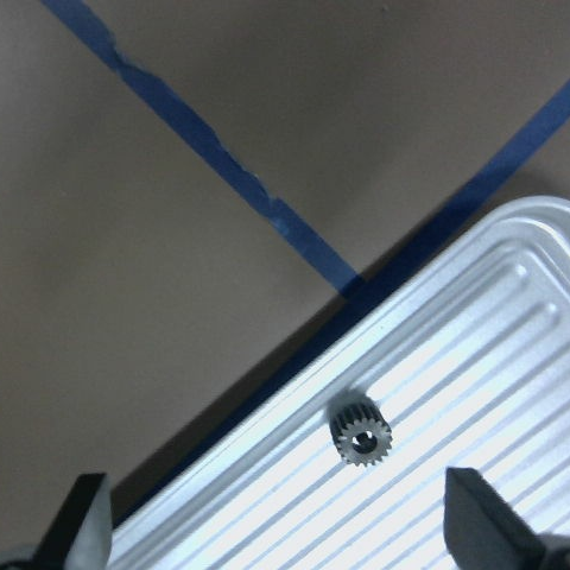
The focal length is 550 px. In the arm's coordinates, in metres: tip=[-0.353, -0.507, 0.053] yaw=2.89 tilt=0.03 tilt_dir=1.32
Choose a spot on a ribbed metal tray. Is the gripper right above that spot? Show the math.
Ribbed metal tray: at (482, 361)
Spot straight below the gripper: (264, 418)
Offset right in the image ≈ 0.085 m
Offset up in the image ≈ 0.019 m
Image right, in the arm's axes = (cos(yaw), sin(yaw)) = (cos(2.89), sin(2.89)) = (-0.969, 0.249)
Image up, in the arm's axes = (-sin(yaw), cos(yaw)) = (-0.249, -0.969)
Move = offset right · image right + offset up · image up = 0.085 · (-0.969, 0.249) + 0.019 · (-0.249, -0.969) = (-0.087, 0.003) m
Target = tip + move = (-0.353, -0.507) + (-0.087, 0.003) = (-0.440, -0.504) m
Distance to move = √((-0.087)² + 0.003²) = 0.087 m
Lined up (within 0.02 m)? 0.087 ≥ 0.02, so no
